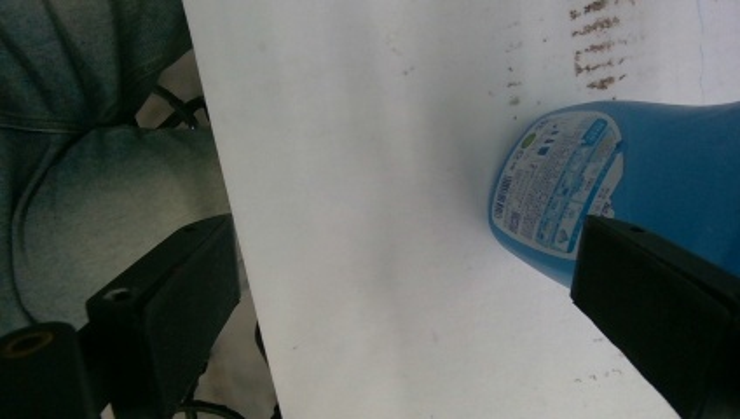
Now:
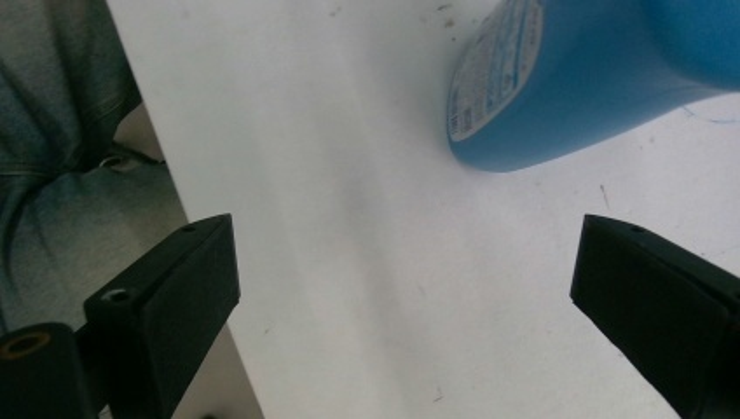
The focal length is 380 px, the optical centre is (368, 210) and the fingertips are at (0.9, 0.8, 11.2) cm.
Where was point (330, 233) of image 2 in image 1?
[362, 276]
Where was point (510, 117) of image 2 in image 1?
[558, 266]
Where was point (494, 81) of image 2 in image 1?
[550, 220]
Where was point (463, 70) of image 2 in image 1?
[519, 165]
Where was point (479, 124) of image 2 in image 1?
[525, 240]
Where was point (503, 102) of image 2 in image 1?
[555, 251]
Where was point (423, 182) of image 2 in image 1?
[457, 246]
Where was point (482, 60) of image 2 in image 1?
[542, 181]
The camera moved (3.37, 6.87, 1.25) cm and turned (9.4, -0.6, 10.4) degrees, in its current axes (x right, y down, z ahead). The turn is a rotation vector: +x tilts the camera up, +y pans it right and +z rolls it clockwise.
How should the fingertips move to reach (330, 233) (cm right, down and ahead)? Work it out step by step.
Same point in image 1: (362, 276)
Lens distortion: small
Without the rotation = (362, 276) rotated by (-9.4, 0.6, -10.4) degrees = (384, 342)
Disparity in y = 342 - 233 = 109 px
Pixels from centre = 342 - 210 = 132 px
Depth = (focal length × move down - pixels from centre × move ahead) / disparity = (380 × 6.87 - 132 × 1.25) / 109 = (2610.6 - 165) / 109 = 2445.6 / 109 = 22.4 cm
Right of the camera = (x - centre x) × depth / focal length = (330 - 368) × 22.4 / 380 = -2.2 cm
Down from the camera = (y - centre y) × depth / focal length = (233 - 210) × 22.4 / 380 = 1.4 cm
From the fingertips = (right, down, depth) - fingertips = (-2.2, 1.4, 22.4) - (0.9, 0.8, 11.2) = (-3.1, 0.6, 11.2) cm
Between the fingers? no
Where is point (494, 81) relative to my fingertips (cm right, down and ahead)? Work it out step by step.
Same point in image 1: (550, 220)
Lens distortion: small
Without the rotation = (550, 220) rotated by (-9.4, 0.6, -10.4) degrees = (561, 249)
Disparity in y = 249 - 81 = 168 px
Pixels from centre = 249 - 210 = 39 px
Depth = (focal length × move down - pixels from centre × move ahead) / disparity = (380 × 6.87 - 39 × 1.25) / 168 = (2610.6 - 48.75) / 168 = 2561.85 / 168 = 15.2 cm
Right of the camera = (x - centre x) × depth / focal length = (494 - 368) × 15.2 / 380 = 5.0 cm
Down from the camera = (y - centre y) × depth / focal length = (81 - 210) × 15.2 / 380 = -5.2 cm
From the fingertips = (right, down, depth) - fingertips = (5.0, -5.2, 15.2) - (0.9, 0.8, 11.2) = (4.1, -6.0, 4.0) cm
Between the fingers? no
